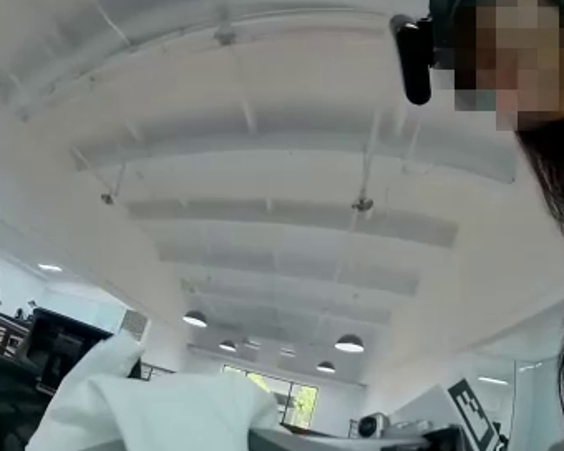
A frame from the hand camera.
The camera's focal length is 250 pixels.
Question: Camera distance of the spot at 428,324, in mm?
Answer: 4325 millimeters.

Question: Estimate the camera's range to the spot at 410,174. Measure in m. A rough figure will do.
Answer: 2.99 meters.

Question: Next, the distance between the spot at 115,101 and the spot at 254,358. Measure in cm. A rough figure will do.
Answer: 638 centimeters.

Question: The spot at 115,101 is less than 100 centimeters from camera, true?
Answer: No.

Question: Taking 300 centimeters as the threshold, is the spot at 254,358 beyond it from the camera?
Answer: Yes.

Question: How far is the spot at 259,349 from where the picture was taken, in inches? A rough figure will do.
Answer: 248 inches.

